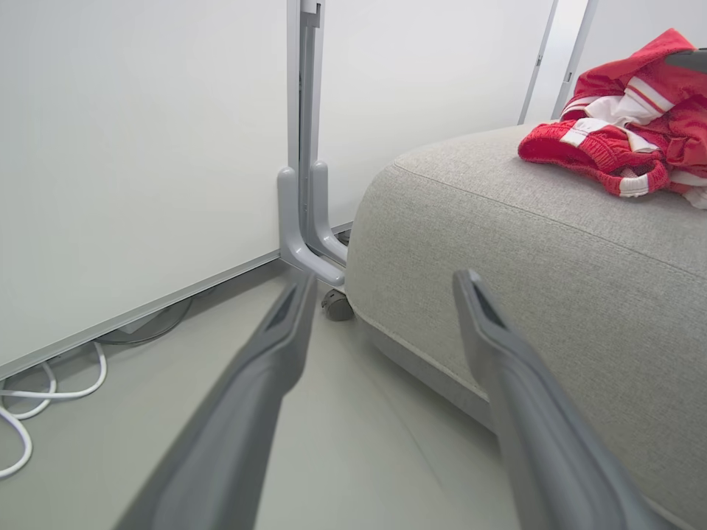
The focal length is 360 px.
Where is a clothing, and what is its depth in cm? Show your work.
Location: (646, 135)
Edge pixels: (616, 194), (678, 33)
Size in pixels = √((678 - 616)² + (194 - 33)²) = 173 px
Real size ≈ 16.2 cm
Depth = focal length · real size / size in pixels = 360 · 16.2 / 173 = 33.7 cm
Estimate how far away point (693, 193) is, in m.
0.336
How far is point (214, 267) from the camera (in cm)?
60.6
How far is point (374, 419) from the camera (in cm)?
50.6
